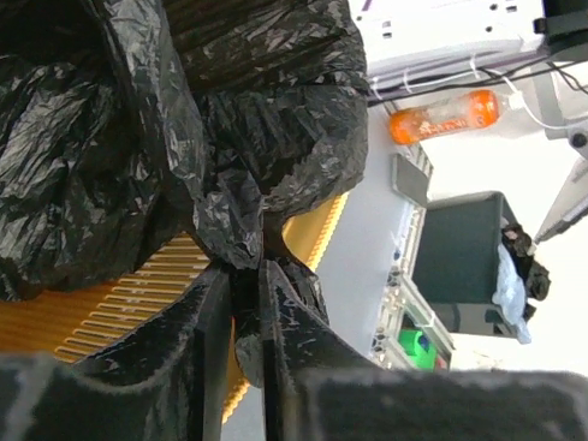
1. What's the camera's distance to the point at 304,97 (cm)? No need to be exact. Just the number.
23
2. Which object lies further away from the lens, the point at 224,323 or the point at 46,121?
point at 46,121
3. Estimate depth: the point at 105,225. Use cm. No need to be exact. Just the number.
21
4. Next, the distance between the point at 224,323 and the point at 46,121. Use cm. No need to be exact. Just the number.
13
